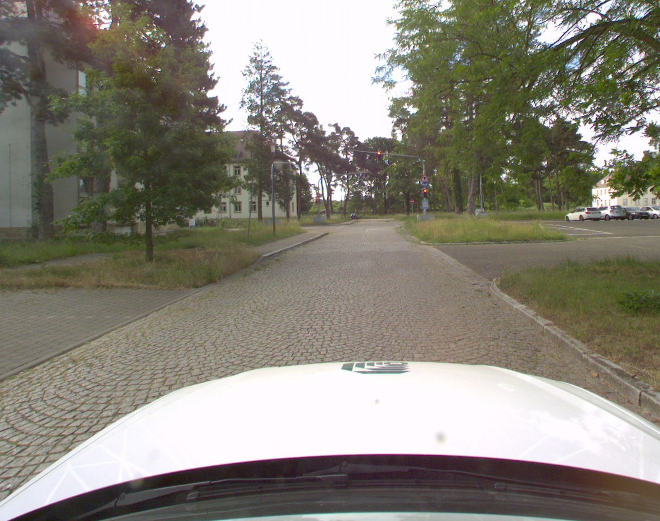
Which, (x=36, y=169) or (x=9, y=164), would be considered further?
(x=9, y=164)

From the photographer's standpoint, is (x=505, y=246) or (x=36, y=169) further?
(x=36, y=169)

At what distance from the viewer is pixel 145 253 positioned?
14.9 metres

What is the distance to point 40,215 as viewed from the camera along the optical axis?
2082 centimetres

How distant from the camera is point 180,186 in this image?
11.4 meters

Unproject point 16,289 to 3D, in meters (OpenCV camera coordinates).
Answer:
(-6.82, 0.56, 9.90)

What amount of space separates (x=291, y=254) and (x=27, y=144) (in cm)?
1766

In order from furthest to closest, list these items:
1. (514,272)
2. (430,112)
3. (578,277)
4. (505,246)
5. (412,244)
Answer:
(412,244), (505,246), (430,112), (514,272), (578,277)

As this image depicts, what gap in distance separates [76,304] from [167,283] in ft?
6.60

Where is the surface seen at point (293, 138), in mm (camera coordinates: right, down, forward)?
(-5218, -18246, 60202)

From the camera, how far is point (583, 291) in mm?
5725

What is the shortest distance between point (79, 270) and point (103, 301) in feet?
10.6

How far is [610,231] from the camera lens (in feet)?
69.8

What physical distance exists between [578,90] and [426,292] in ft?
14.2

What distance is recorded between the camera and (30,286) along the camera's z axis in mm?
10031

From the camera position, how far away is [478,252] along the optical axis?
13972mm

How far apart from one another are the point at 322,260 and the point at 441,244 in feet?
25.7

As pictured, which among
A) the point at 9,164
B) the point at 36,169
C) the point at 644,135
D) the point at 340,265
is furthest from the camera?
the point at 9,164

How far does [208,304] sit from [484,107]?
6.62m

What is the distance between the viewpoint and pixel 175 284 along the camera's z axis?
9.91m

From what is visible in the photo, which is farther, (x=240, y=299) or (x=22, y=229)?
(x=22, y=229)

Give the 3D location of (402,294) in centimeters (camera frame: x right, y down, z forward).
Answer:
(136, 61, 745)

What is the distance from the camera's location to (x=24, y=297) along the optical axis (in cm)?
917
